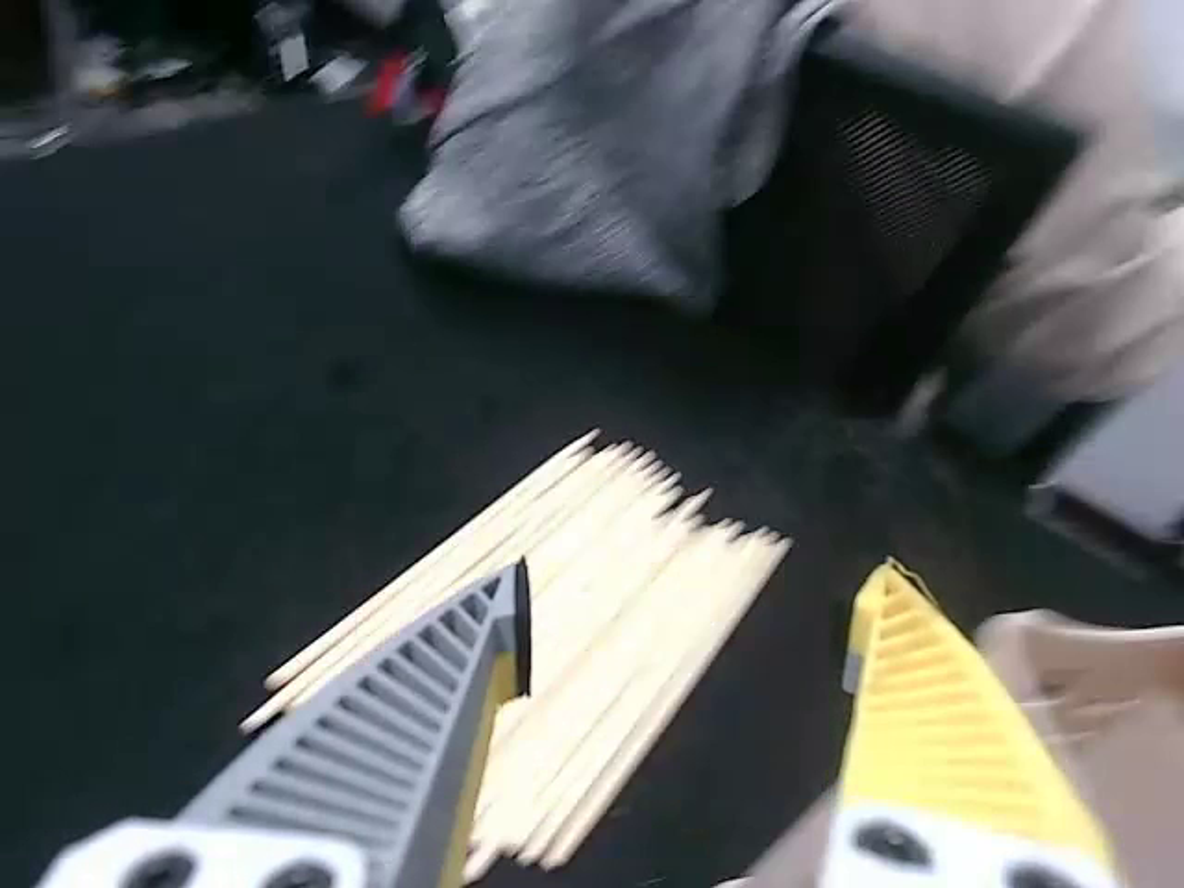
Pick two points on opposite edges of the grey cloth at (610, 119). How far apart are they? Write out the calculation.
Actual size ≈ 19.8 cm
Edge pixels: (461, 62), (763, 178)
Size in pixels = sqrt((763 - 461)^2 + (178 - 62)^2) = 324 px
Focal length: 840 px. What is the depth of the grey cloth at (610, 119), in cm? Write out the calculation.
Depth = focal length * actual size / size in pixels = 840 * 19.8 / 324 = 51.3 cm
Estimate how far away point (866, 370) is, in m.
0.592
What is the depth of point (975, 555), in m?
0.448
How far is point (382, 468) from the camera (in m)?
0.368
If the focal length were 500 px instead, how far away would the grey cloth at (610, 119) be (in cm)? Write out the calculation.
Depth = focal length * actual size / size in pixels = 500 * 19.8 / 324 = 30.6 cm
